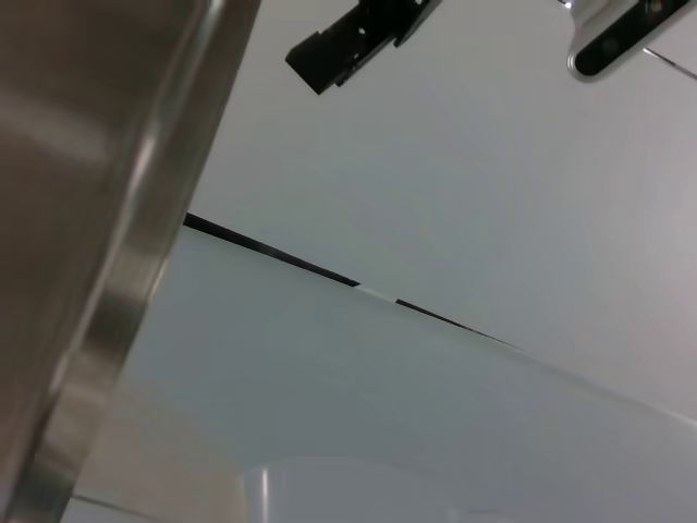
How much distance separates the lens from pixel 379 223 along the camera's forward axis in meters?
0.775

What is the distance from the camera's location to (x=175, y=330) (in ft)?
2.135

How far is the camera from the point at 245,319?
70.3cm

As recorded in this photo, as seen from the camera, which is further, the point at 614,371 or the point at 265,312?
the point at 614,371

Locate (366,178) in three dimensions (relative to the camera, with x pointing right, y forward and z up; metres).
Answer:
(0.012, 0.747, 0.097)

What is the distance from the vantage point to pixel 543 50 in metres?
0.674

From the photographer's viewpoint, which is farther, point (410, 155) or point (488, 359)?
point (488, 359)

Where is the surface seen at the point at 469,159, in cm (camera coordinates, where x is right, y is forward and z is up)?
(12.6, 73.0, 11.5)

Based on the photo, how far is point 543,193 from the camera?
74.7 centimetres

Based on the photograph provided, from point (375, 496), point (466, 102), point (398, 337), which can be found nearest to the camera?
point (375, 496)

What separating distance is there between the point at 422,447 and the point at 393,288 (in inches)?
8.66

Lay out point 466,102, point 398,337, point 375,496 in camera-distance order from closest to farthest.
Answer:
point 375,496
point 466,102
point 398,337

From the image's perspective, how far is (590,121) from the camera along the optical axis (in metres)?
0.706

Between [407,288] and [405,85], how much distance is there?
251mm

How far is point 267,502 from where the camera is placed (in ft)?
1.786

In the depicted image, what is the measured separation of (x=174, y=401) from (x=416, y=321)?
342mm

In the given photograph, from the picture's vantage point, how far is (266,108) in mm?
712

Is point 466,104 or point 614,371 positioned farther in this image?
point 614,371

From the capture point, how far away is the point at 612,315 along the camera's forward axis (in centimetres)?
82.2

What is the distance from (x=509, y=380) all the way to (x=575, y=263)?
0.163 metres

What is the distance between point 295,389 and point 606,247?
0.400m

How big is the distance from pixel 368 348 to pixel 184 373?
0.724ft

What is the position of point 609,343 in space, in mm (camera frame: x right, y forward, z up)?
(322, 843, -102)
